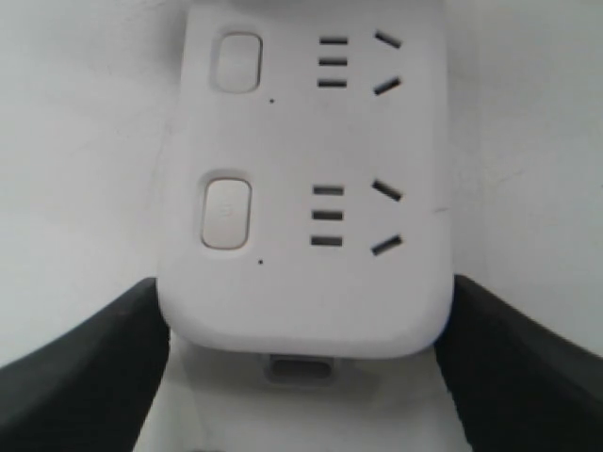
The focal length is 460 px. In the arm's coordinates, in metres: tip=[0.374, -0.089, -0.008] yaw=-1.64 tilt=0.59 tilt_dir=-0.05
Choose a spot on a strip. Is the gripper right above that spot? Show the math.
Strip: pixel (301, 282)
Where the gripper would land: (306, 328)
Gap right in the picture: about -0.001 m
Gap up in the picture: about 0.010 m
Picture right, in the arm's axes = (cos(yaw), sin(yaw)) = (cos(-1.64), sin(-1.64)) = (-0.069, -0.998)
Picture up, in the arm's axes = (-sin(yaw), cos(yaw)) = (0.998, -0.069)
Move = gap right * picture right + gap up * picture up = -0.001 * (-0.069, -0.998) + 0.010 * (0.998, -0.069) = (0.010, 0.000) m
Goal = tip + move = (0.374, -0.089) + (0.010, 0.000) = (0.384, -0.089) m
Length of the move = sqrt(0.010^2 + 0.000^2) = 0.010 m
Lined up (within 0.02 m)? 0.010 < 0.02, so yes
